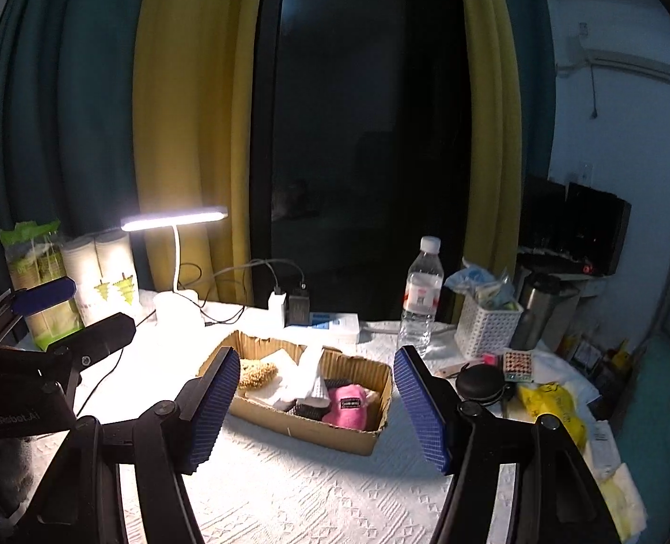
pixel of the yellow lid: Not in this picture.
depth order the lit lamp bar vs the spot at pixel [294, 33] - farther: The spot at pixel [294, 33].
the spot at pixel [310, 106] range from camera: 78.4 centimetres.
